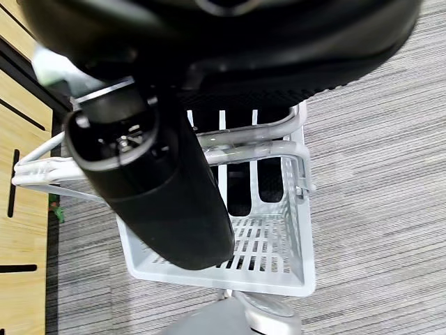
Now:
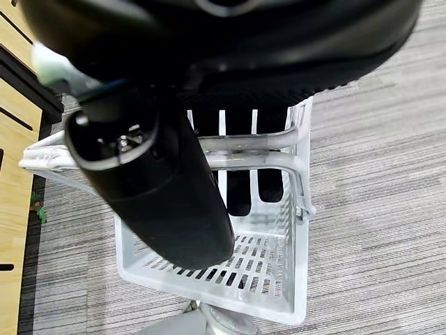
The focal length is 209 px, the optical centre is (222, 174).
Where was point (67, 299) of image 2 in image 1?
[91, 297]
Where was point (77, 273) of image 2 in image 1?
[99, 271]
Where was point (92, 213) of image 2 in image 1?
[109, 211]
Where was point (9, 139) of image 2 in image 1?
[23, 139]
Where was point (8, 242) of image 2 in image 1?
[30, 243]
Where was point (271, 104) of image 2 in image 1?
on the gripper
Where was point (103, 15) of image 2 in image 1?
on the gripper
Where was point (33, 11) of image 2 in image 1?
on the gripper
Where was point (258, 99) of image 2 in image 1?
on the gripper
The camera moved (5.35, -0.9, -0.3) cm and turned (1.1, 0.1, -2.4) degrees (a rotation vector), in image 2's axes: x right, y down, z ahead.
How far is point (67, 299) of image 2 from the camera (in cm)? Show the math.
Same point in image 1: (91, 297)
Lens distortion: small
With the camera's turn undone = (91, 297) rotated by (-1.1, -0.1, 2.4) degrees = (84, 297)
Parallax in x = 84 - 67 = 17 px
Pixels from centre = 84 - 222 = -138 px
Depth = (focal length · move right - pixels from centre · move ahead) / parallax = (209 · 5.35 - (-138) · (-0.3)) / 17 = (1118.15 - 41.4) / 17 = 1076.75 / 17 = 63.3 cm
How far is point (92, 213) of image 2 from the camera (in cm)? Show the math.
Same point in image 1: (109, 211)
Lens distortion: small
With the camera's turn undone = (109, 211) rotated by (-1.1, -0.1, 2.4) degrees = (107, 210)
Parallax in x = 107 - 92 = 15 px
Pixels from centre = 107 - 222 = -115 px
Depth = (focal length · move right - pixels from centre · move ahead) / parallax = (209 · 5.35 - (-115) · (-0.3)) / 15 = (1118.15 - 34.5) / 15 = 1083.65 / 15 = 72.2 cm
